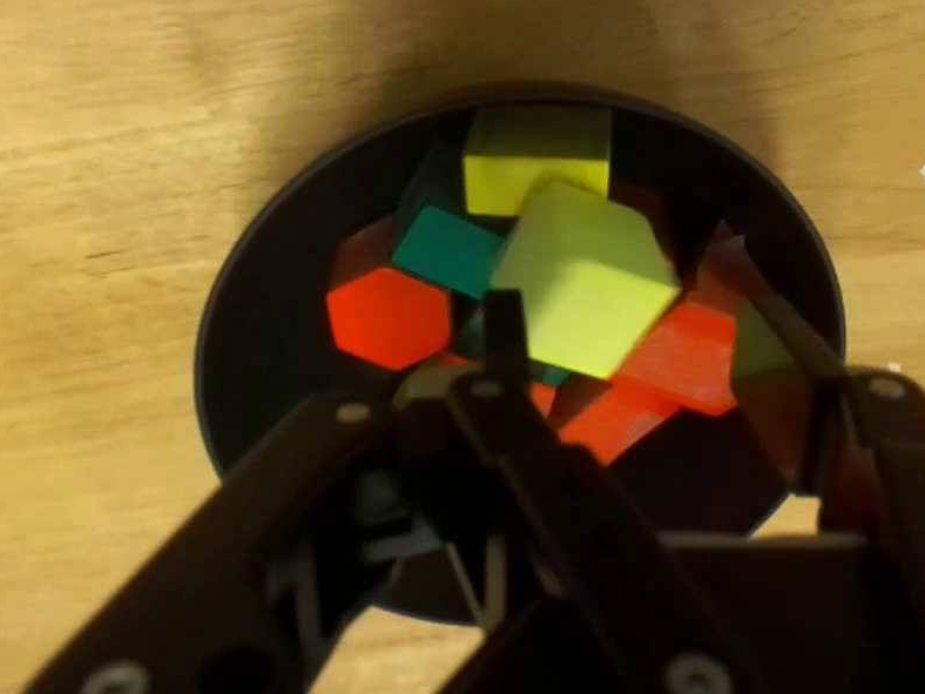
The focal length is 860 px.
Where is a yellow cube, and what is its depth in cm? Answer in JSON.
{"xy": [535, 146], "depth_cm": 21.3}
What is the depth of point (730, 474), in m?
0.248
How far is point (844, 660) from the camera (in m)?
0.080
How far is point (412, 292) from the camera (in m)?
0.229
